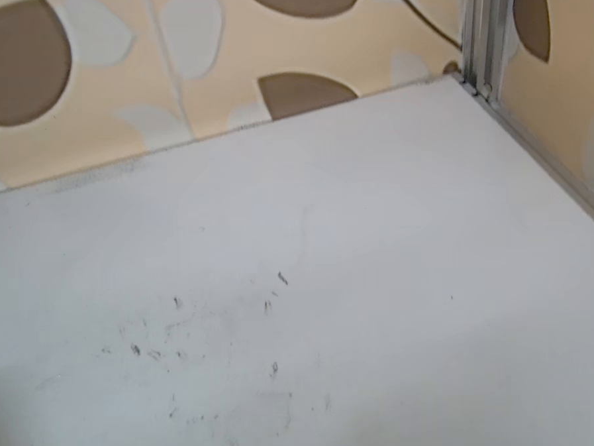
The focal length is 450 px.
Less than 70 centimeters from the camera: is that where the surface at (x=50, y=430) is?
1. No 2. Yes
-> 2.
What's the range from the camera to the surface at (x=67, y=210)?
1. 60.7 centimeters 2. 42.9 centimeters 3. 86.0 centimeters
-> 2.
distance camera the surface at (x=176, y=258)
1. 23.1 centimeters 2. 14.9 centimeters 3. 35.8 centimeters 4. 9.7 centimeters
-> 3.
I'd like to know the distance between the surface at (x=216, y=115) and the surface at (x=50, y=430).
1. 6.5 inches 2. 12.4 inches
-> 2.
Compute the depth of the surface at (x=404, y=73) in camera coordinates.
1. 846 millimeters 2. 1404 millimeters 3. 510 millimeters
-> 3.
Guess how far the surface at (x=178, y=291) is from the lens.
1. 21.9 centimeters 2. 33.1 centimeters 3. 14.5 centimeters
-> 2.
